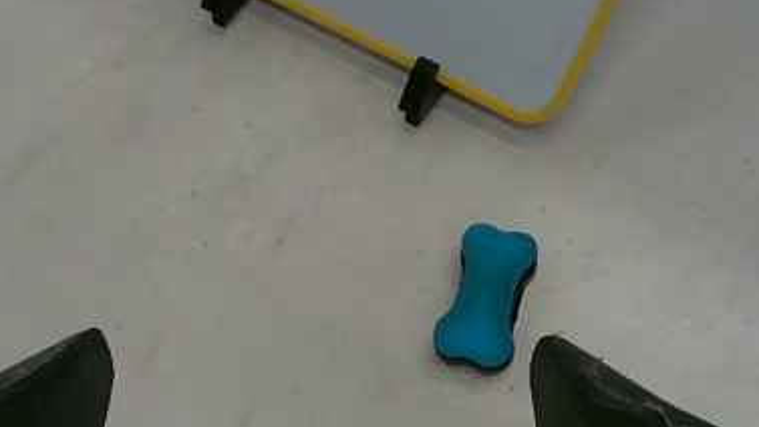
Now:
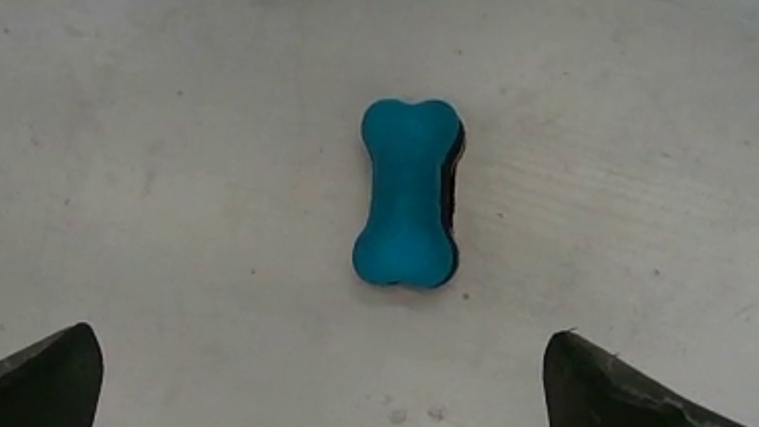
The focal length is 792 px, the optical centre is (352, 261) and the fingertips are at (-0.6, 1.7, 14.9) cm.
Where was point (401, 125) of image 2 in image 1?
[492, 244]
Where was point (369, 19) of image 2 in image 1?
[480, 169]
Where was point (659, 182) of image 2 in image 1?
[678, 335]
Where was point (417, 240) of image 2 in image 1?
[487, 329]
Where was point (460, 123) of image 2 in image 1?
[536, 254]
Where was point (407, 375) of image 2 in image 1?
out of view
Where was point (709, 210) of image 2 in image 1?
[714, 365]
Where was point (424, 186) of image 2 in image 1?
[501, 290]
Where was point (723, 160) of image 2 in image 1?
[729, 330]
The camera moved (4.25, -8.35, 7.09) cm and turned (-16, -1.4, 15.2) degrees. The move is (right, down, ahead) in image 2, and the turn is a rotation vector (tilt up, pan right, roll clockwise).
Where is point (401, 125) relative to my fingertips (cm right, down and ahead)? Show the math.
Same point in image 1: (492, 244)
Lens distortion: small
Without the rotation = (492, 244) rotated by (16, 1.4, -15.2) degrees = (480, -25)
Disparity in y = -25 - 125 = -150 px
Pixels from centre = -25 - 261 = -286 px
Depth = (focal length * move down - pixels from centre * move ahead) / disparity = (792 * (-8.35) - (-286) * 7.09) / (-150) = (-6613.2 - (-2027.74)) / (-150) = -4585.46 / (-150) = 30.6 cm
Right of the camera = (x - centre x) * depth / focal length = (401 - 352) * 30.6 / 792 = 1.9 cm
Down from the camera = (y - centre y) * depth / focal length = (125 - 261) * 30.6 / 792 = -5.3 cm
From the fingertips = (right, down, depth) - fingertips = (1.9, -5.3, 30.6) - (-0.6, 1.7, 14.9) = (2.5, -7.0, 15.7) cm
Between the fingers? no
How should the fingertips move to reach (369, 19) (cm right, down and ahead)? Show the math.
Same point in image 1: (480, 169)
Lens distortion: small
Without the rotation = (480, 169) rotated by (16, 1.4, -15.2) degrees = (449, -104)
Disparity in y = -104 - 19 = -123 px
Pixels from centre = -104 - 261 = -365 px
Depth = (focal length * move down - pixels from centre * move ahead) / disparity = (792 * (-8.35) - (-365) * 7.09) / (-123) = (-6613.2 - (-2587.85)) / (-123) = -4025.35 / (-123) = 32.7 cm
Right of the camera = (x - centre x) * depth / focal length = (369 - 352) * 32.7 / 792 = 0.7 cm
Down from the camera = (y - centre y) * depth / focal length = (19 - 261) * 32.7 / 792 = -10.0 cm
From the fingertips = (right, down, depth) - fingertips = (0.7, -10.0, 32.7) - (-0.6, 1.7, 14.9) = (1.3, -11.7, 17.8) cm
Between the fingers? no
